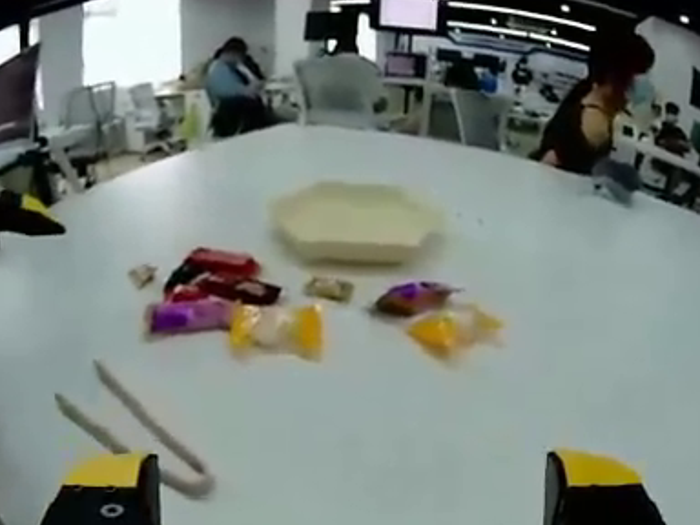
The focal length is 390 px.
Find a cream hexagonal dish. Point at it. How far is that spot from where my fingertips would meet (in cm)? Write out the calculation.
Where the fingertips would meet: at (385, 435), depth ~ 12.8 cm
Cream hexagonal dish: at (365, 223), depth ~ 48.9 cm
Ahead = object depth - fingertip depth = 48.9 - 12.8 = 36.1 cm
Right of the fingertips ~ 0.4 cm
Down from the fingertips ~ -12.6 cm
Distance = sqrt(ahead**2 + right**2 + down**2) = sqrt(36.1**2 + 0.4**2 + (-12.6)**2) = 38.2 cm
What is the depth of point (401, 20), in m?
2.42
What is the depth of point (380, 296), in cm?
36.3
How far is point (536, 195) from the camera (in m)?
0.68
